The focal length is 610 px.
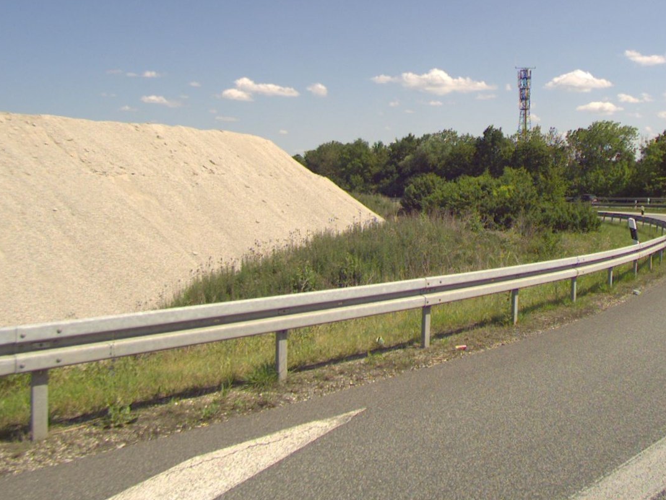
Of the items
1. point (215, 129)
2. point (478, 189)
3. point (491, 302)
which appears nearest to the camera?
point (491, 302)

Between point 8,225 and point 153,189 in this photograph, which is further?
point 153,189

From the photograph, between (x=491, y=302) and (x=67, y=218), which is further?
(x=67, y=218)

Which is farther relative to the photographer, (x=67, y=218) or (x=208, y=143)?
(x=208, y=143)

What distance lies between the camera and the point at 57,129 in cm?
3521

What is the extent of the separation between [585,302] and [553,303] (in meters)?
0.65

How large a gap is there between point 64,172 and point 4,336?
11913mm

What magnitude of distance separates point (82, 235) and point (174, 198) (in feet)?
24.3

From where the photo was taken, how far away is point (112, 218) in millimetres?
30977

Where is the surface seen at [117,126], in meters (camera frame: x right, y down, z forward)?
(-13.46, -7.51, 39.36)

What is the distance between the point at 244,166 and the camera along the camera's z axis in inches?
1763

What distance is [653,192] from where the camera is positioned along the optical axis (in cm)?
7066

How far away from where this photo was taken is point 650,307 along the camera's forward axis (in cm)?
912

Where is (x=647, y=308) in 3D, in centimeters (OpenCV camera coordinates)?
(475, 86, 901)

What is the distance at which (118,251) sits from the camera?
2903 centimetres

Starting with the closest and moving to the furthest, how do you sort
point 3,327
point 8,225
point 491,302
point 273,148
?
point 491,302
point 3,327
point 8,225
point 273,148

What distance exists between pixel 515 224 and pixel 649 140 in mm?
49445

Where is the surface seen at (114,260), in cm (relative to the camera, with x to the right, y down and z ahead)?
(-968, 39, 2844)

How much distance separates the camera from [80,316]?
25.1m

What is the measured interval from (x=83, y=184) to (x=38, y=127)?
5.11m

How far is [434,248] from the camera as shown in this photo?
25652 mm

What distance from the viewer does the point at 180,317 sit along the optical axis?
23081mm

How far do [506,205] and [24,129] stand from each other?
28.2 m
